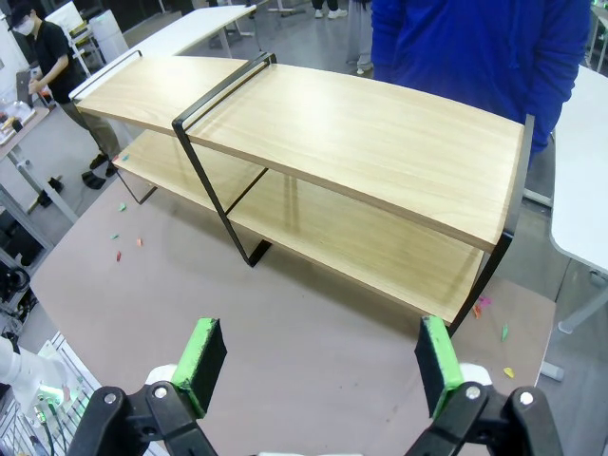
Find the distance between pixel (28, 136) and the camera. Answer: 3458 millimetres
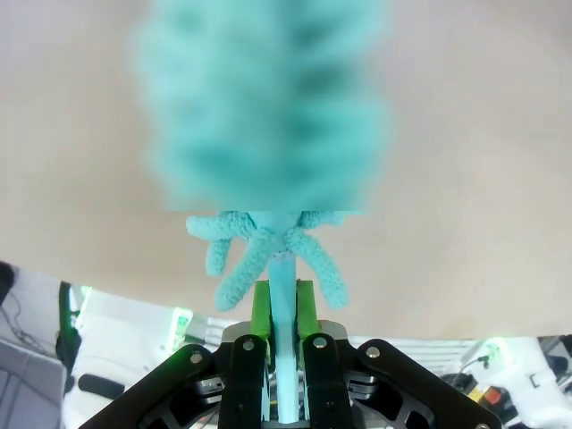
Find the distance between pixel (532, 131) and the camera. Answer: 188 millimetres
